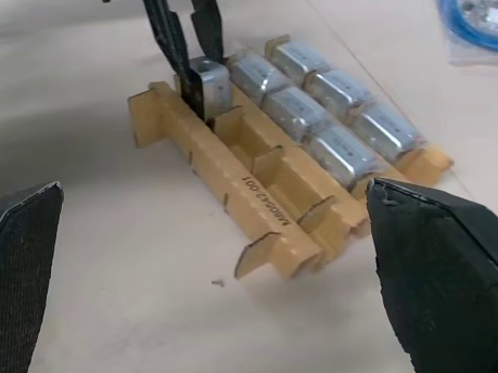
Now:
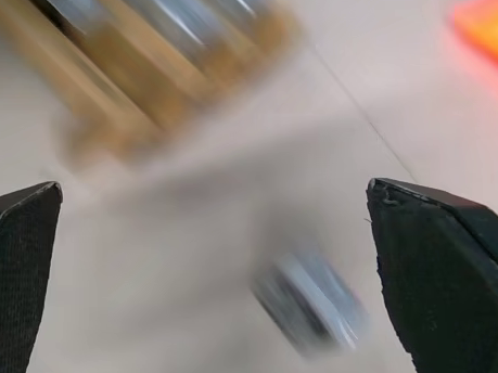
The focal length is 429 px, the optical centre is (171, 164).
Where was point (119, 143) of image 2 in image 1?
[280, 255]
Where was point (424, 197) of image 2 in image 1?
on the gripper
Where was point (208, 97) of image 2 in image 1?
[360, 221]
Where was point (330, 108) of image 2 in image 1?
hidden
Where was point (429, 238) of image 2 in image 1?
on the gripper
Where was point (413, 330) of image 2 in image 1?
on the gripper
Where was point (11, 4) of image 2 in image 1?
[194, 129]
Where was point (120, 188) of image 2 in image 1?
[273, 293]
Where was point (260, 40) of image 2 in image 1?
[409, 172]
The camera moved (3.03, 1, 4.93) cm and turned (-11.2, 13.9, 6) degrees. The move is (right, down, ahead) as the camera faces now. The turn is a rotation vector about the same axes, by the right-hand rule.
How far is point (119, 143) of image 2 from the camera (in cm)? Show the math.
In image 1: (280, 255)
Lens distortion: small
With the camera's turn undone = (280, 255) rotated by (11.2, -13.9, -6) degrees = (177, 162)
Shift in x = 177 - 119 = 58 px
Pixels from centre = 177 - 171 = 6 px
Depth = (focal length * move right - pixels from centre * move ahead) / shift = (429 * 3.03 - 6 * 4.93) / 58 = (1299.87 - 29.58) / 58 = 1270.29 / 58 = 21.9 cm
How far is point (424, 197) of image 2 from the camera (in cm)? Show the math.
In image 1: it moves with the camera, so can't triangulate
Estimated depth ~ 7.9 cm
